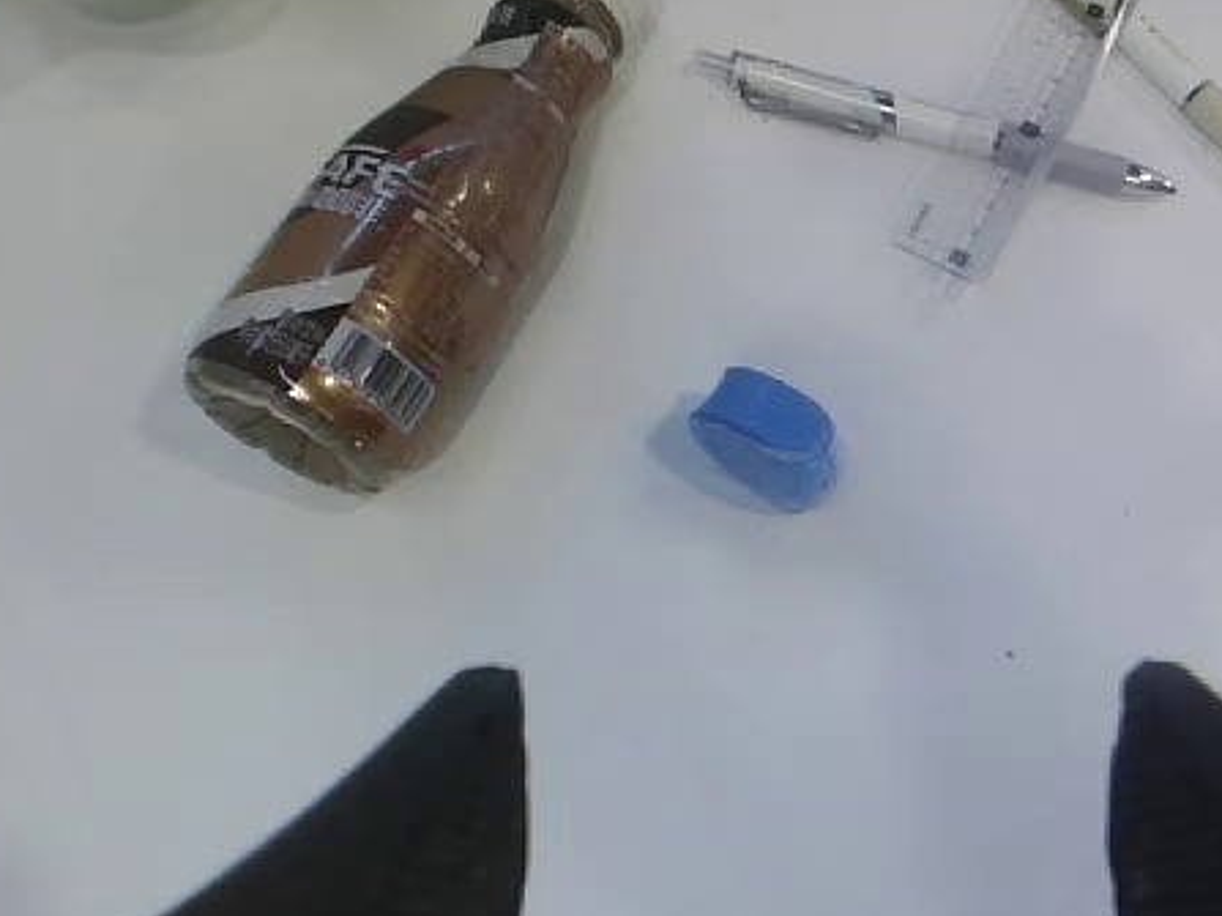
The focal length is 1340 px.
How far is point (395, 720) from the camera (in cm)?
33.5
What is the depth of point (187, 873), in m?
0.318
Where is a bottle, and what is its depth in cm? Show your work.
Pixel: (345, 356)
Endpoints: (350, 139), (532, 274)
Size in pixels = sqrt((532 - 350)^2 + (274 - 139)^2) = 227 px
Real size ≈ 5.5 cm
Depth = focal length * real size / size in pixels = 1340 * 5.5 / 227 = 32.5 cm
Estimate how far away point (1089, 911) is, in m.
0.329
